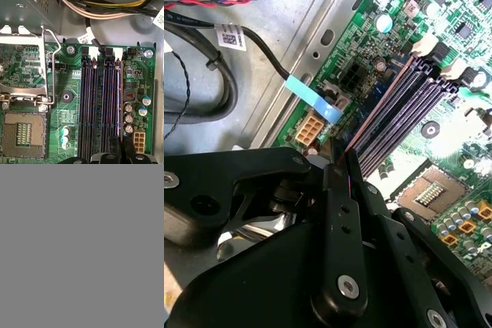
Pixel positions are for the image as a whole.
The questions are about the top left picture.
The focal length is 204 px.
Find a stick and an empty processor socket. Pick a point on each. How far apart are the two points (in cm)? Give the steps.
Stick: pixel (121, 131), depth ≈ 17.8 cm
Empty processor socket: pixel (24, 131), depth ≈ 18.7 cm
Difference across the image ≈ 8.9 cm
Depth difference = 18.7 − 17.8 = 0.9 cm
Distance = √(difference across the image² + depth difference²) = √(8.9² + 0.9²) = 8.9 cm
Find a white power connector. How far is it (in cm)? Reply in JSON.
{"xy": [138, 138], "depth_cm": 17.8}
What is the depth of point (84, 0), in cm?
18.3
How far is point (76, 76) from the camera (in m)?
0.189
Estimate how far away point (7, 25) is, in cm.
16.1
